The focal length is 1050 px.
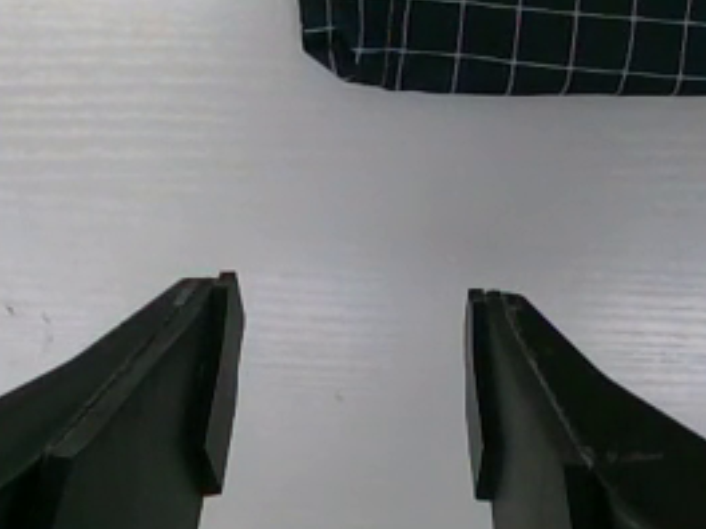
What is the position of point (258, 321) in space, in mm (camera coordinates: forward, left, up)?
(350, 31, -18)

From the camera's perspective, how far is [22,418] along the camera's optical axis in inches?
3.83

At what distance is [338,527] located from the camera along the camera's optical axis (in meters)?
0.379

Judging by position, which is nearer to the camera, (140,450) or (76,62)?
(140,450)

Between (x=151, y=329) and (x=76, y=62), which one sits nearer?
(x=151, y=329)

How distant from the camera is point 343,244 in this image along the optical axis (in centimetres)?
34.1

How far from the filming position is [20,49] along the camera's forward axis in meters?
0.315

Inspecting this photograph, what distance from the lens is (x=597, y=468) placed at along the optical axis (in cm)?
8.3

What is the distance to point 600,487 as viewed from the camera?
0.255 feet

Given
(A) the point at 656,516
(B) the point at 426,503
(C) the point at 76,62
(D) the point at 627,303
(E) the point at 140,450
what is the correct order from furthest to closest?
(B) the point at 426,503 > (D) the point at 627,303 > (C) the point at 76,62 > (E) the point at 140,450 > (A) the point at 656,516

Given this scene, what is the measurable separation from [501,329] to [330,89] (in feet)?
0.681

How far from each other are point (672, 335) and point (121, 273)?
184 millimetres

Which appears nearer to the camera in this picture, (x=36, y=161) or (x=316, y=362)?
(x=36, y=161)

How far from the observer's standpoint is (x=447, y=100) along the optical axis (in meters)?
0.325

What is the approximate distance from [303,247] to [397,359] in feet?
0.167

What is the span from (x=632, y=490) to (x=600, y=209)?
0.269 m

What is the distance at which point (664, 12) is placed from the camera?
0.310 meters

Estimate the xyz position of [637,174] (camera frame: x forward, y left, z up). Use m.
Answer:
(0.335, -0.092, 0.029)

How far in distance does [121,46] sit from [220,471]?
0.650 feet

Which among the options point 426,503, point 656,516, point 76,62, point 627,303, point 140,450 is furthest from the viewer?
point 426,503

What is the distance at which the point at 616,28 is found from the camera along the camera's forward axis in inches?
12.22

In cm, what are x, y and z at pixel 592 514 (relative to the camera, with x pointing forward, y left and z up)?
(7.4, -1.7, -1.7)

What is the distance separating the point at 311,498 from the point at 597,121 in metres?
0.163
